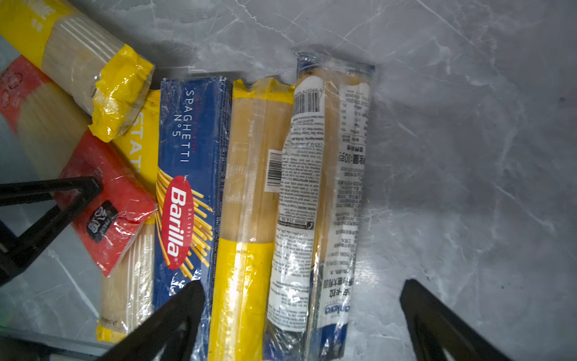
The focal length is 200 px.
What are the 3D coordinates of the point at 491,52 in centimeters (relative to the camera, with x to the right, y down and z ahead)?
(17.9, -10.8, 19.1)

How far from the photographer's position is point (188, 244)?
19.3 cm

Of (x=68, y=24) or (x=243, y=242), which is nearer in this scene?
(x=243, y=242)

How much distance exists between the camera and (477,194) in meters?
0.19

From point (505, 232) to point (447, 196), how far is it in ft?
0.19

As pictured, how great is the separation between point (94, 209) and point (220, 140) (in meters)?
0.14

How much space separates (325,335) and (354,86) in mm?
213

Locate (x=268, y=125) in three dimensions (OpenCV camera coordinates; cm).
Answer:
(-3.1, -4.4, 19.6)

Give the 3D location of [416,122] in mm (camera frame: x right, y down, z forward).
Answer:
(114, -47, 200)

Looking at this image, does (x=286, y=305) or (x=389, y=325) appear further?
(x=389, y=325)

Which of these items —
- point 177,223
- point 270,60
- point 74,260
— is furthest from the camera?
point 74,260

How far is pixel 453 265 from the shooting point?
0.19m

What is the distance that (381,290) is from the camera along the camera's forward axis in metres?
0.20

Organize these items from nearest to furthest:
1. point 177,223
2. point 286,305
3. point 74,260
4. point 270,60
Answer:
point 286,305
point 177,223
point 270,60
point 74,260

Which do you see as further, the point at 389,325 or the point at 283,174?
the point at 389,325

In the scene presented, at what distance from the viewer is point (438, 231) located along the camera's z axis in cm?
19.5

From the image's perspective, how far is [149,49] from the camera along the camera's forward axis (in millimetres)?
250

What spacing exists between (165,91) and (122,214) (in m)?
0.12

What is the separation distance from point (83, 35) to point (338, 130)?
0.27 m

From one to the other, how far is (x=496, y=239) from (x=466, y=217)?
31 mm

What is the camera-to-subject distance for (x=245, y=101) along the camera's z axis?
19.8cm

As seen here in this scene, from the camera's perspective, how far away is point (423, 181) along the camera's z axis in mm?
198

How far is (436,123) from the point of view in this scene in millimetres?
197
